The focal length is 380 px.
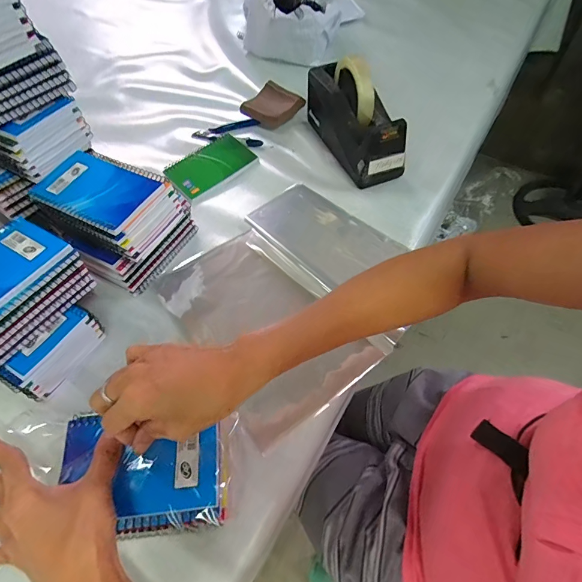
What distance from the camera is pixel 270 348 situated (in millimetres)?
284

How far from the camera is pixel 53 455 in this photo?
14.35 inches

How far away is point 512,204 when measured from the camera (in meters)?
1.54

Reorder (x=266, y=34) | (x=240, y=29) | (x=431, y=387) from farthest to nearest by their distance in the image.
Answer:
(x=240, y=29) > (x=266, y=34) > (x=431, y=387)

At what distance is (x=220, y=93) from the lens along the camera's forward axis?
72.3 cm

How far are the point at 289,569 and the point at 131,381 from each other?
980 millimetres

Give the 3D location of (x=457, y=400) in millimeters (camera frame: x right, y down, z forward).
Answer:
(206, 136, 465)

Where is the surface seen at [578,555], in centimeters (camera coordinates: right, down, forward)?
(16.9, 15.5, 22.1)

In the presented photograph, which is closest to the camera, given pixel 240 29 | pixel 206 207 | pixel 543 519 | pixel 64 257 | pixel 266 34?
pixel 543 519

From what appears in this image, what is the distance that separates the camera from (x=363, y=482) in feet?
1.59

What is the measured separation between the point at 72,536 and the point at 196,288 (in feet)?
0.94

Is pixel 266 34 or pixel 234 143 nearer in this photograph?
pixel 234 143

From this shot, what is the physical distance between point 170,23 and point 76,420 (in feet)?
3.20

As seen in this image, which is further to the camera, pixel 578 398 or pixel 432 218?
pixel 432 218

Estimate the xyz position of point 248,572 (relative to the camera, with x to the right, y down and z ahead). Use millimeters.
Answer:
(-36, 240, 320)

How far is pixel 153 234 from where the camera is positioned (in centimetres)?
43.8

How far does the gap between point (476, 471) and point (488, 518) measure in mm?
40

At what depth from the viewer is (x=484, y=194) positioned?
1.48 m

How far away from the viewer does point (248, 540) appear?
12.90 inches

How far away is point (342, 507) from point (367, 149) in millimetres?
475

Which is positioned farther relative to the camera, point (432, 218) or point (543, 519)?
point (432, 218)

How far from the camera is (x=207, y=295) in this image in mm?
474

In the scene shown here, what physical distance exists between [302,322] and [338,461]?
32.6 centimetres
